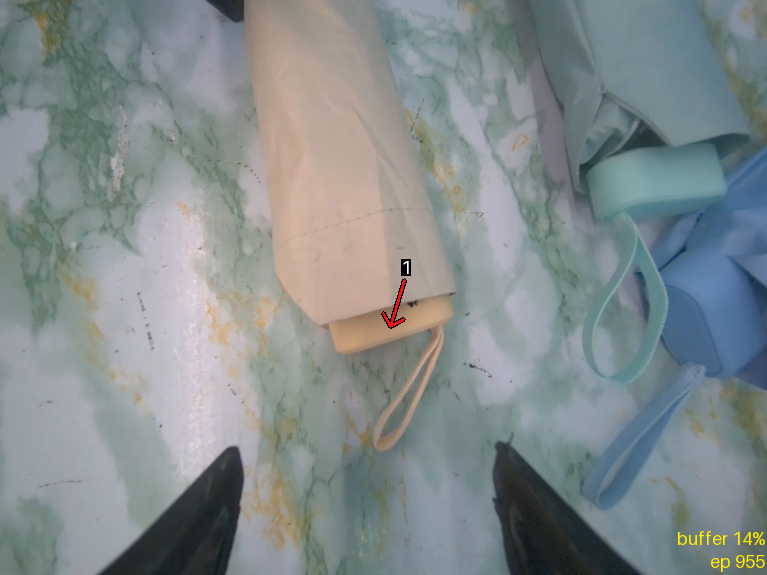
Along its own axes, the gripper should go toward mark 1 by 1.1cm right and 1.9cm up.
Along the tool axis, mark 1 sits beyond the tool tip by 3.9cm.
